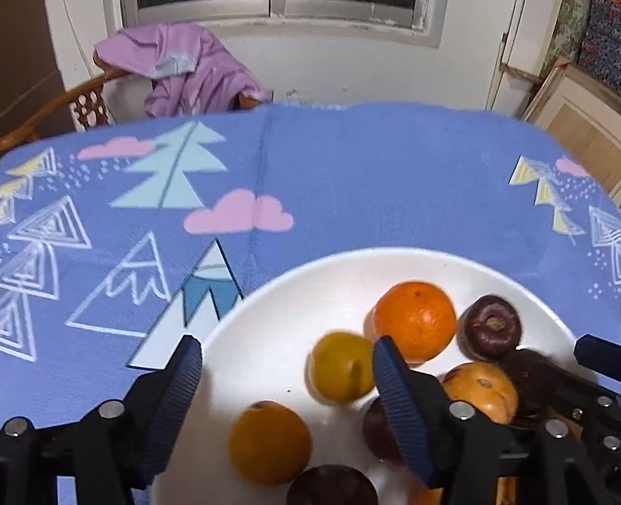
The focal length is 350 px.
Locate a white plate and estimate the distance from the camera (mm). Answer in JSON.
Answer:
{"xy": [291, 303], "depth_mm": 190}

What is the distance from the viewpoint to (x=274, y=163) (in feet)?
1.04

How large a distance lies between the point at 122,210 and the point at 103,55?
75.3 cm

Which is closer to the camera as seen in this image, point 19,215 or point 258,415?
point 258,415

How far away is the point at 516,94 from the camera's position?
116.8 cm

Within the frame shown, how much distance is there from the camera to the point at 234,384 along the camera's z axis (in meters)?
0.16

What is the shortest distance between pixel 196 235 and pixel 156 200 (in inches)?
2.39

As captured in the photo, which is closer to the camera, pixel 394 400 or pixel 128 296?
pixel 394 400

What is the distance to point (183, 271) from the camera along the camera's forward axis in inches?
9.15

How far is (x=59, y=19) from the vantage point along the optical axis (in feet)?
2.41

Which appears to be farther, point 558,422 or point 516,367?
point 516,367

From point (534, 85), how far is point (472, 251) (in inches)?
54.52

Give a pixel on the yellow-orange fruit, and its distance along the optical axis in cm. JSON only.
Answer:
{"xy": [340, 367], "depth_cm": 15.4}

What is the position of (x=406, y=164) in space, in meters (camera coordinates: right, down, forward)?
(0.100, -0.090, 0.340)

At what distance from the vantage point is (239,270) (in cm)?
23.7

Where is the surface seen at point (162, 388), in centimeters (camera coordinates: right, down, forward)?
(-4.0, 3.7, 8.3)

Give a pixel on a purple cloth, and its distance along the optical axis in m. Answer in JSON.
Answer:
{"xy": [185, 73], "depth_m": 0.743}

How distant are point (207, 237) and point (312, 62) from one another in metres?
1.05

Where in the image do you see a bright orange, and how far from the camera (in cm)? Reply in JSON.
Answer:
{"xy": [415, 320], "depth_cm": 16.7}

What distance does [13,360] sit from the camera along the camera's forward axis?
0.544 feet

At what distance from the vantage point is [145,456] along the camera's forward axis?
6.2cm
